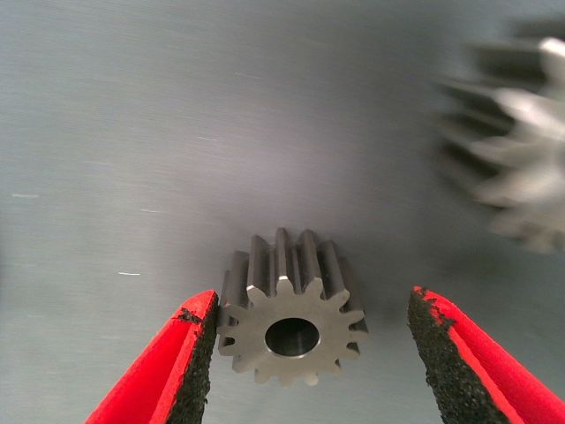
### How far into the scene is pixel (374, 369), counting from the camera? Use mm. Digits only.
138

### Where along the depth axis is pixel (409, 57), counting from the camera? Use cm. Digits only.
8.4

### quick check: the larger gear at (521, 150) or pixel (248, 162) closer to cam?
larger gear at (521, 150)

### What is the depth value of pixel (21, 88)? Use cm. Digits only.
8.4

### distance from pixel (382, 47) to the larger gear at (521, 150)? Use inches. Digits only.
1.6

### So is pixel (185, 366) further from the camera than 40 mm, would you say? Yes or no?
yes

